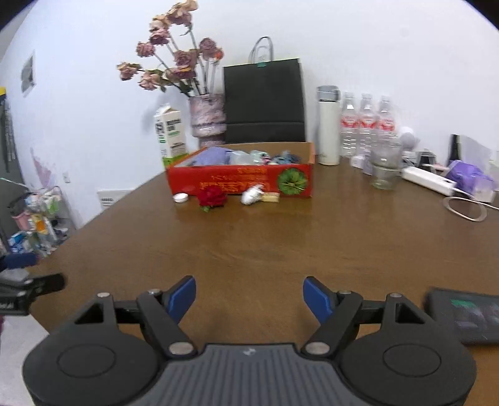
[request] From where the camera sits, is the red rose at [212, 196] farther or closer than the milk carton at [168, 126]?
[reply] closer
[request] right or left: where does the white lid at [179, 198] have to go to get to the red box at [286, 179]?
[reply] right
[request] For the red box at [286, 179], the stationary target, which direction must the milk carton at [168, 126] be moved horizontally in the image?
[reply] right
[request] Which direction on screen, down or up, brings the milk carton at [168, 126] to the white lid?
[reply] down
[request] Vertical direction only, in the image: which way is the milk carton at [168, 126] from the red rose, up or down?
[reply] up
